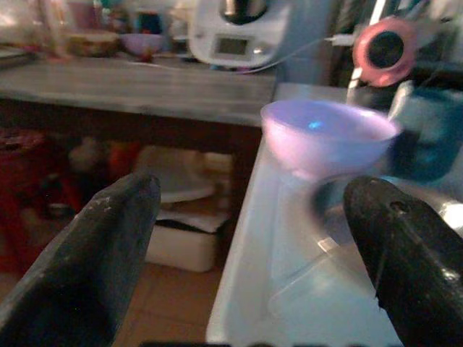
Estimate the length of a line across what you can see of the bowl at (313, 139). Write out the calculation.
Real size ≈ 13.0 cm
Edges: (265, 139), (393, 139)
Size in the image = 393 − 265 = 128 px
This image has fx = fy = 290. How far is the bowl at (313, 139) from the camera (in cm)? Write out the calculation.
Distance = focal length × real size ÷ size in the image = 290 × 13.0 ÷ 128 = 29.5 cm
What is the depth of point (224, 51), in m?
0.863
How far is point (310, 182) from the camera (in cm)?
32.6
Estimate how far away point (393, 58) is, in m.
0.708
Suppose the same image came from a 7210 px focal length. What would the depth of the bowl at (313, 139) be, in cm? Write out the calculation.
Distance = focal length × real size ÷ size in the image = 7210 × 13.0 ÷ 128 = 732.3 cm
